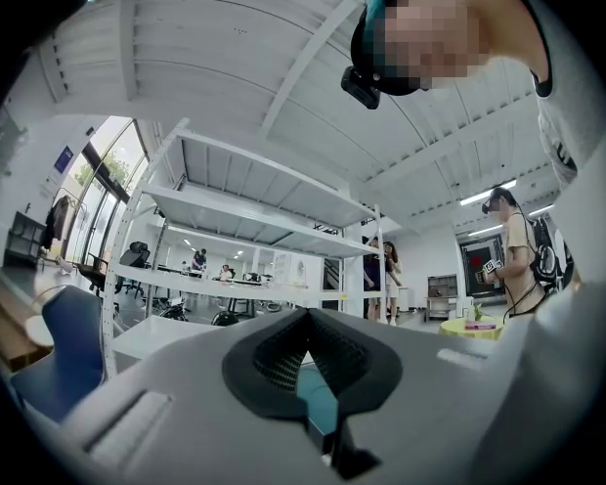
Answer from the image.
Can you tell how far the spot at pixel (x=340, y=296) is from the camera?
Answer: Approx. 96.6 cm
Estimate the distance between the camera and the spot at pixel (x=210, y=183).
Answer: Approx. 110.8 cm
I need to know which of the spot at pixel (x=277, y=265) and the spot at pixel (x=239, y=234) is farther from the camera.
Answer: The spot at pixel (x=277, y=265)
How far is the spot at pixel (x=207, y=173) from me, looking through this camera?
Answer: Approx. 98.7 cm
